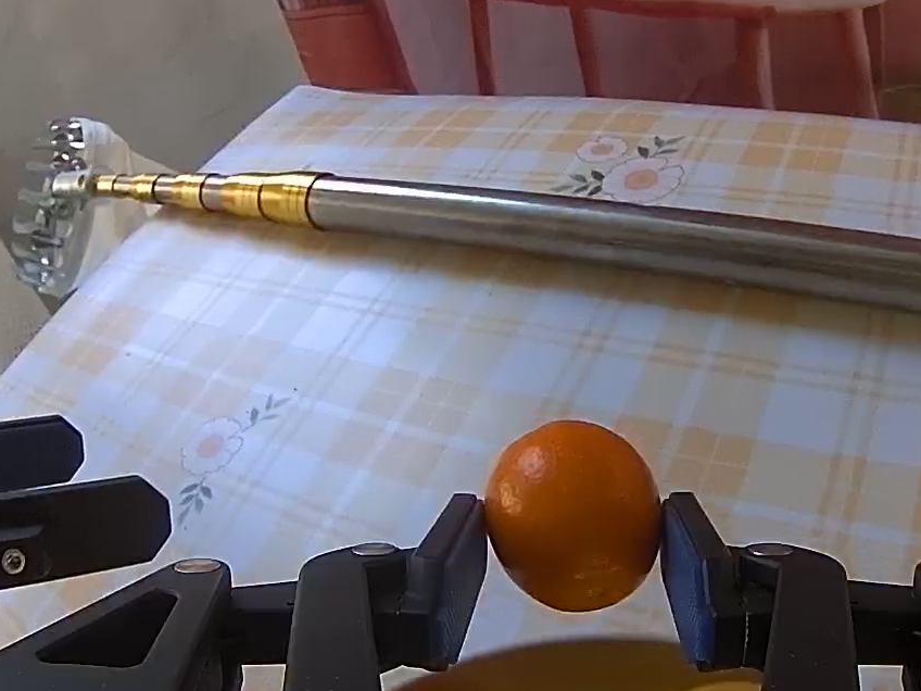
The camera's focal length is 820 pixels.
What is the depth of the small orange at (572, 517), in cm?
14.2
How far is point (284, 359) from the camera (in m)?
0.346
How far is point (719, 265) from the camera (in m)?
0.306
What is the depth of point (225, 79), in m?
1.176
